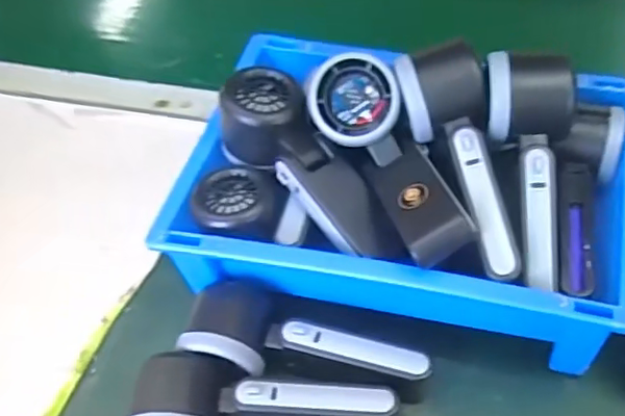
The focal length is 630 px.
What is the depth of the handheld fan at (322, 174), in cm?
43.2
